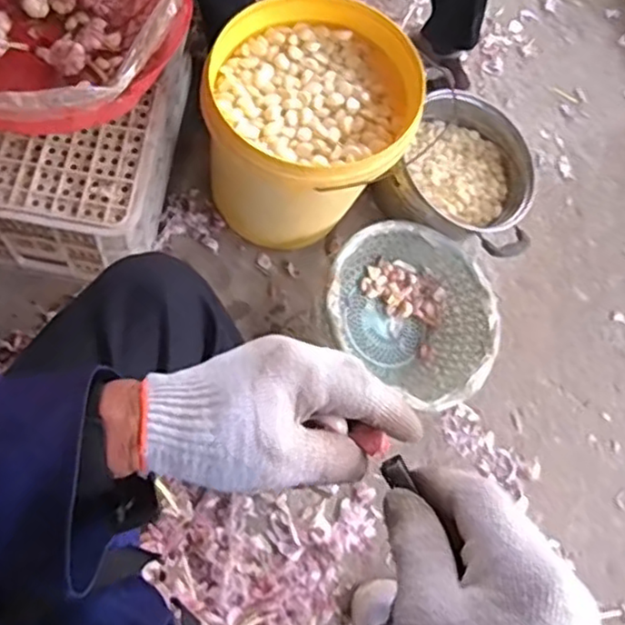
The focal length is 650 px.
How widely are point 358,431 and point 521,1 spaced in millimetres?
1881

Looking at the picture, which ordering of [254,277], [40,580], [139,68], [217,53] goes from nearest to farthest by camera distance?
[40,580] → [139,68] → [217,53] → [254,277]

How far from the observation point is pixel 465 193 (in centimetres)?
144.2

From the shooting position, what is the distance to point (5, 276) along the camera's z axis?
125.3 cm

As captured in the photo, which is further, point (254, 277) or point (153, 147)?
point (254, 277)

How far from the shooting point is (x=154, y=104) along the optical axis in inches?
40.56

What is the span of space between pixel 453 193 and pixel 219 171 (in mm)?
525

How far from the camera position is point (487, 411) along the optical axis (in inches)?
57.70

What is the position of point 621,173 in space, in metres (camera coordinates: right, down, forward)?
(0.811, -0.387, 1.872)

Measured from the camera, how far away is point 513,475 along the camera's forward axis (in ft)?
4.802

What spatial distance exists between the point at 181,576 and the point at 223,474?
0.883 m

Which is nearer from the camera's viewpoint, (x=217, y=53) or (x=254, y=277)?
(x=217, y=53)

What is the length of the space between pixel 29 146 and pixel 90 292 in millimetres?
454

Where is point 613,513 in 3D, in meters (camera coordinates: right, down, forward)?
(0.597, 0.395, 1.543)

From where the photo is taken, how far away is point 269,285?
1.320m

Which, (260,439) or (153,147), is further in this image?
(153,147)

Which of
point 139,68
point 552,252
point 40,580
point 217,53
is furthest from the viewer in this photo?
point 552,252

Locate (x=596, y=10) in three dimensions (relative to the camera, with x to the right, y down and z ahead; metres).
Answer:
(0.869, -0.950, 2.081)

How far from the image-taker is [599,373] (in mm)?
1635

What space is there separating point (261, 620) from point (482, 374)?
0.581 meters

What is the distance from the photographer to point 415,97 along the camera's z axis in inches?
40.62

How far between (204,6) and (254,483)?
3.955 ft

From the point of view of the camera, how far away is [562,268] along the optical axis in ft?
5.515
